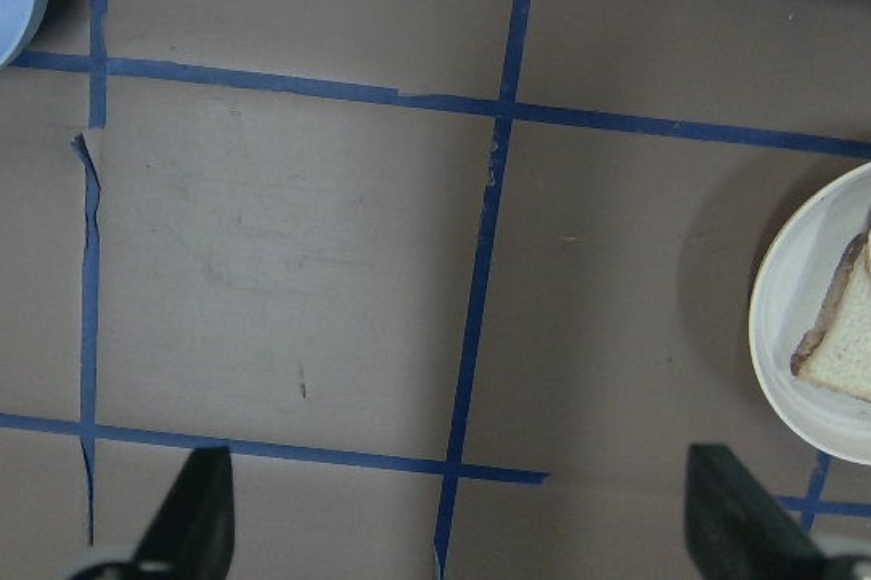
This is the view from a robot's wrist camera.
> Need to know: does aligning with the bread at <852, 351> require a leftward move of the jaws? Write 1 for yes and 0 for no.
0
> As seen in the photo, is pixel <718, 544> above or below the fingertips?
In the photo, pixel <718, 544> is below the fingertips.
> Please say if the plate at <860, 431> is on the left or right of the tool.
With the gripper as reference, the plate at <860, 431> sits to the right.
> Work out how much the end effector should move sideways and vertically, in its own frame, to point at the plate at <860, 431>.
The in-plane displacement from the gripper axis to the plate at <860, 431> amounts to 28.0 cm right and 12.5 cm down.
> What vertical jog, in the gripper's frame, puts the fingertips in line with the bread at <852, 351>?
The up/down offset of the bread at <852, 351> from the tool axis, in the gripper's frame, is 6.8 cm down.
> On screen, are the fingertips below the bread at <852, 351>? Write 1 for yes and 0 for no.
1.
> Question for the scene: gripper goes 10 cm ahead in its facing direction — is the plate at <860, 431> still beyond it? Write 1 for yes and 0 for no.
1
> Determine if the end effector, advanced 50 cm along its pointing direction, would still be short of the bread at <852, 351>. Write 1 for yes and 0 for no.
0
